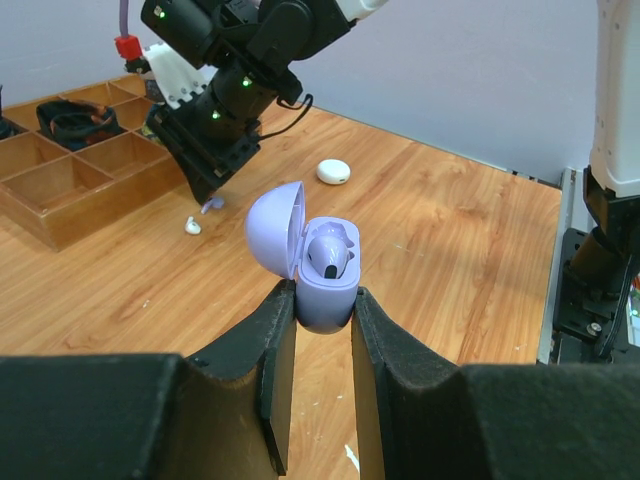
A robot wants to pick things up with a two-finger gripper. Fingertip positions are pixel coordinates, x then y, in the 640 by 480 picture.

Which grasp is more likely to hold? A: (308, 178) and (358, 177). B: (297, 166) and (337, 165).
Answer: A

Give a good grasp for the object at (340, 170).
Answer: [[309, 173], [355, 179]]

